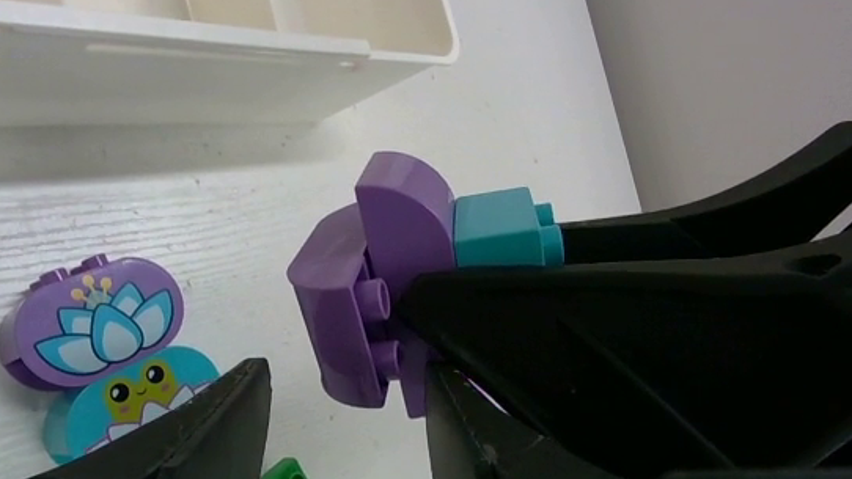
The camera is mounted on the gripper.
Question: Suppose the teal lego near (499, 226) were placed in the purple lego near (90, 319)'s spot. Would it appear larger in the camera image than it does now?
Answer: No

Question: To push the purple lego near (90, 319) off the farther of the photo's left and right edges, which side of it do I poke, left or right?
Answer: Left

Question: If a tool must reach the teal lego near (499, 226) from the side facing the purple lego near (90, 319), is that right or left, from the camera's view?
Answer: Left

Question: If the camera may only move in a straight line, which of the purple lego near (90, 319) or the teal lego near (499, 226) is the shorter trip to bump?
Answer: The teal lego

